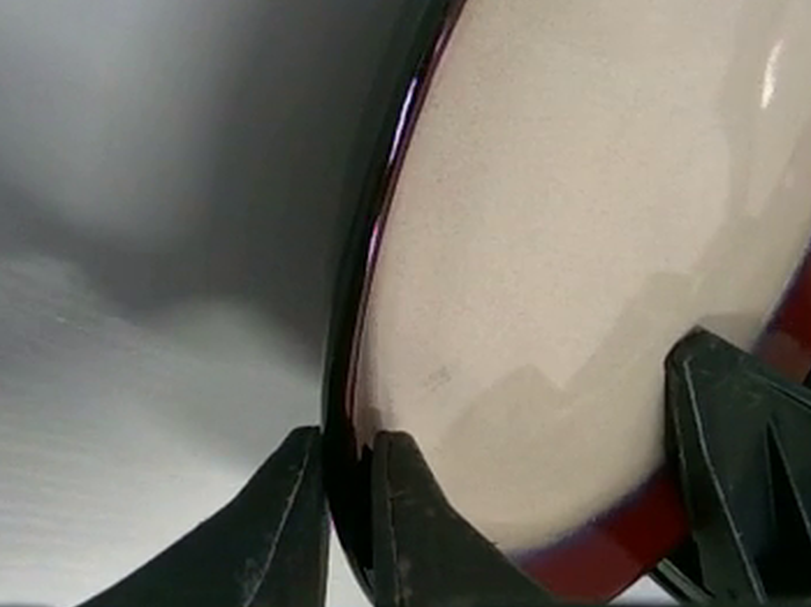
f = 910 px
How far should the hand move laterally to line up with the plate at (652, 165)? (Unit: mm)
59 mm right, approximately.
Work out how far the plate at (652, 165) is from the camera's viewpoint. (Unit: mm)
It's about 183 mm away.
